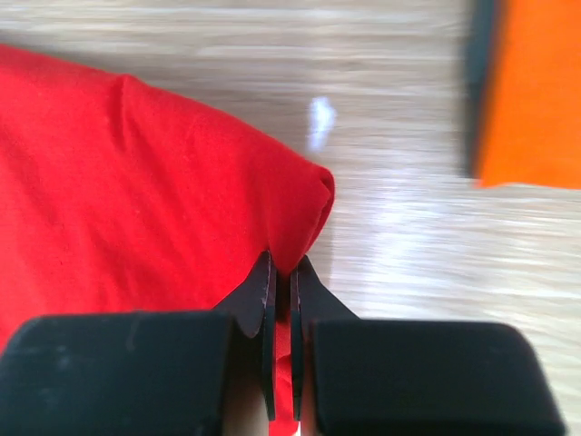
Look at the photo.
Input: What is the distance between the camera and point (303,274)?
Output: About 4.5 inches.
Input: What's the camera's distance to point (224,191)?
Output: About 6.7 inches.
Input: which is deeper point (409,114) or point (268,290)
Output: Point (409,114).
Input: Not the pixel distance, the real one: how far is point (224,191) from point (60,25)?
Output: About 5.2 inches.
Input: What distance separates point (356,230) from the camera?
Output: About 8.1 inches.
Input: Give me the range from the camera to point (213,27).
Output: About 7.2 inches.
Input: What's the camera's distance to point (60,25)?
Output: About 7.5 inches.
